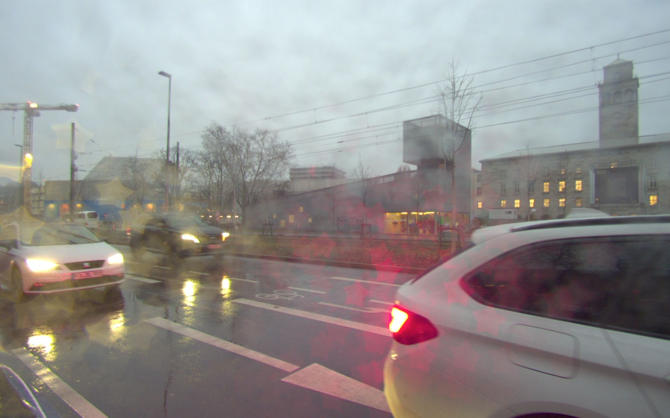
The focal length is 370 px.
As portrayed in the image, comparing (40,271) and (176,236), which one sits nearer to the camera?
(40,271)

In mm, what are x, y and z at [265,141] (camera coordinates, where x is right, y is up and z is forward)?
(-15042, 14101, 78841)

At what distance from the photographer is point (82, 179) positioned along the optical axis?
1153 inches

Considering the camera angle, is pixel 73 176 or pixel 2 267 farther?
pixel 73 176

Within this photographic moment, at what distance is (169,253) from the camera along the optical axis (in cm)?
1226

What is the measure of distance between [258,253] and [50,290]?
7687 mm

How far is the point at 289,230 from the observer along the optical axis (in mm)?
58429

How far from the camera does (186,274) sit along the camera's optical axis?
12.1 m

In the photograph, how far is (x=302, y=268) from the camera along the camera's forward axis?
11.0 metres

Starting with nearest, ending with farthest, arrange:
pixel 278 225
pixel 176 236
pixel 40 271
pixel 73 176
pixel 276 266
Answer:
pixel 40 271 → pixel 276 266 → pixel 176 236 → pixel 73 176 → pixel 278 225

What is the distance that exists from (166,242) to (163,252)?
425mm

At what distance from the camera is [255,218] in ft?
211

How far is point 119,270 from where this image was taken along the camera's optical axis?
24.3 feet

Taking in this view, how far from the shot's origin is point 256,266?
11.0 metres

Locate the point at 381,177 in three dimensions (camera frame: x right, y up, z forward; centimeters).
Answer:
(587, 396, 4745)

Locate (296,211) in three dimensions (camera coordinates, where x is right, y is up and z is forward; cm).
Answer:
(-607, -41, 5754)

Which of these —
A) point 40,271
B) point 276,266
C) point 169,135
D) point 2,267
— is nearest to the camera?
point 40,271

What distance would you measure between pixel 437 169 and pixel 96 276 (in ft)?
129

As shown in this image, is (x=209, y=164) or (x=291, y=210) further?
(x=209, y=164)

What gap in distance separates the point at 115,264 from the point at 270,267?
423 centimetres

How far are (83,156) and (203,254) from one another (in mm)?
26625

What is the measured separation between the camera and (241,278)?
1713 cm

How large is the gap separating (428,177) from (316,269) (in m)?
34.7
